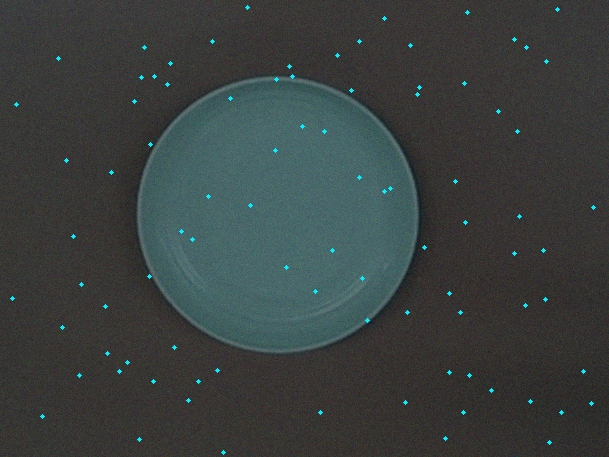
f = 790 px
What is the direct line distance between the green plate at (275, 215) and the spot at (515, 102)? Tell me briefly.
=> I'd say 191 millimeters.
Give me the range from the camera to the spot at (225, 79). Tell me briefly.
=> It's about 563 millimeters away.
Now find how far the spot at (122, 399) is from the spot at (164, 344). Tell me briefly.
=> Roughly 57 millimeters.
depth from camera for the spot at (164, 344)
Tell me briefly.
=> The camera is 606 millimeters from the spot at (164, 344).
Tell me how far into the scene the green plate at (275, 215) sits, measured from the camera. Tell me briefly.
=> That's 577 millimeters.
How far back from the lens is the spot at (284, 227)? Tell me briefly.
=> 579 millimeters, roughly.
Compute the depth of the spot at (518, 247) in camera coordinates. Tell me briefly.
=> About 579 millimeters.
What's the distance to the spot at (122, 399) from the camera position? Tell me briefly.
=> Around 616 millimeters.
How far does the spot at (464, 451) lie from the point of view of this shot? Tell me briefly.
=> Roughly 612 millimeters.
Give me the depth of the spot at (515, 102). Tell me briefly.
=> 559 millimeters or so.
